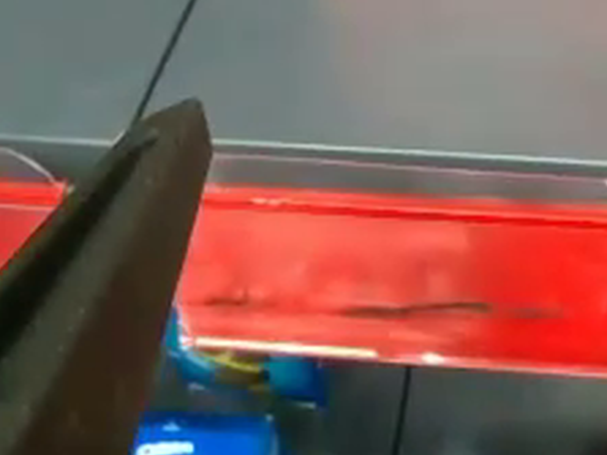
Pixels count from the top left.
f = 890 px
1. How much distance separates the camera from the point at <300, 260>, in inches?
7.9in.
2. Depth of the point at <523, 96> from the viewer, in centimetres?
19.7cm.
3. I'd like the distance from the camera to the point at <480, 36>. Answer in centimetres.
21.0cm.
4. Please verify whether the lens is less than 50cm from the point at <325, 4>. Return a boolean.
True
